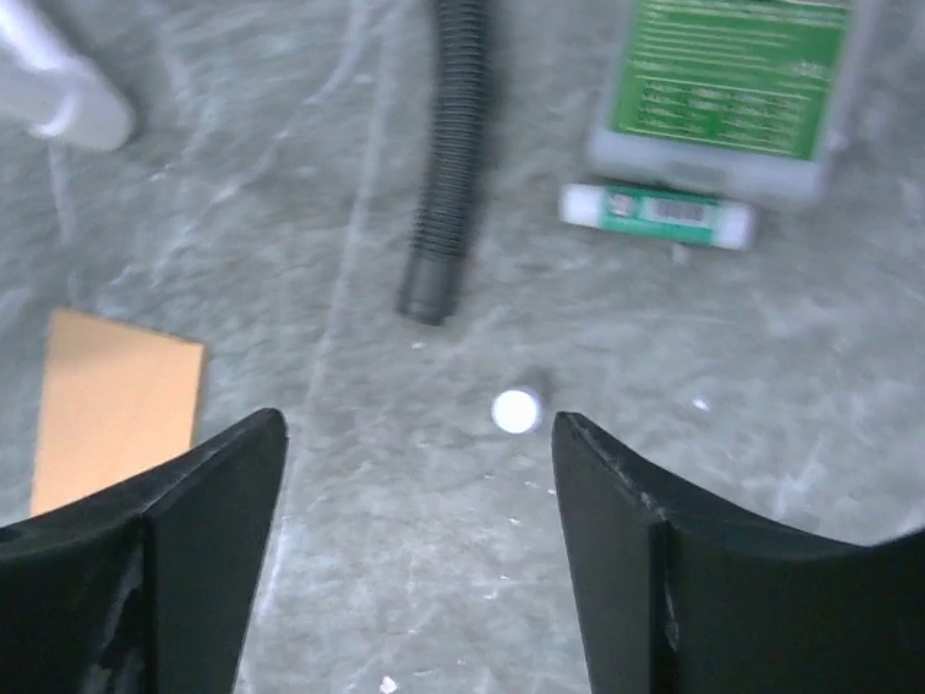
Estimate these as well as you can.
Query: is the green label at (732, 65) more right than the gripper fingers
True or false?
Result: True.
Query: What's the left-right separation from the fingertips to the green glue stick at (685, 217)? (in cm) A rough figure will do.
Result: 11 cm to the right.
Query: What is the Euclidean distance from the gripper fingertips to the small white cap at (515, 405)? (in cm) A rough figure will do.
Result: 14 cm.
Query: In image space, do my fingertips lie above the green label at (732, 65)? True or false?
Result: False.
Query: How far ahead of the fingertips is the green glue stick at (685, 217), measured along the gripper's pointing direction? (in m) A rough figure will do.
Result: 0.13 m.
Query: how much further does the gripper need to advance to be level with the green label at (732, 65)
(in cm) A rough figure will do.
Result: 14 cm.
